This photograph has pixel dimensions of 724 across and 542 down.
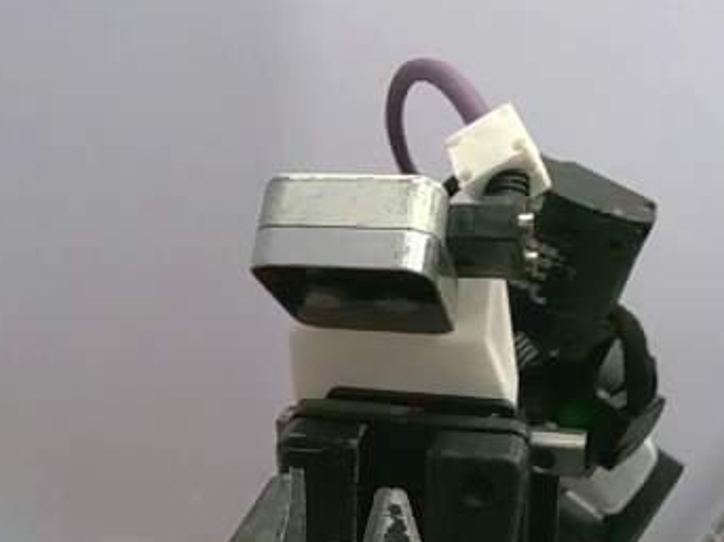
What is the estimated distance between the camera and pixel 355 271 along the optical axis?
17.4 centimetres

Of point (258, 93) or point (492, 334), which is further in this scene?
point (258, 93)

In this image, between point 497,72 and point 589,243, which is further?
point 497,72

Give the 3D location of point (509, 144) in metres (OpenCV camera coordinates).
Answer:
(0.033, -0.028, 0.189)

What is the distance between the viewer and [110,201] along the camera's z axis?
31.78 inches

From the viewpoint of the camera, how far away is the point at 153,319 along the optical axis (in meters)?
0.804

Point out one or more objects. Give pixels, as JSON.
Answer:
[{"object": "purple cable", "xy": [397, 112]}]

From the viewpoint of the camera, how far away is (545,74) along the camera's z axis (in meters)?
0.784

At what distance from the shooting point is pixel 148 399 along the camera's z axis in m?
0.805

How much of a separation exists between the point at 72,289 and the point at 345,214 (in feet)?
2.264

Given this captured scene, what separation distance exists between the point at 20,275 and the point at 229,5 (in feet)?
1.069

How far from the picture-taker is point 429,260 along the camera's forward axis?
17.1 centimetres

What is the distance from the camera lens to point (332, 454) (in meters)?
0.191

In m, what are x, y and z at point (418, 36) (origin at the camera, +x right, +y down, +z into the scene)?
(0.053, -0.215, 0.791)

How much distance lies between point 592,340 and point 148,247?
24.11 inches

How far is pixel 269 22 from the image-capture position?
799mm

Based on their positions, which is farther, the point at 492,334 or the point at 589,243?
the point at 589,243

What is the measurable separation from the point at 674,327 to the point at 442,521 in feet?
2.150
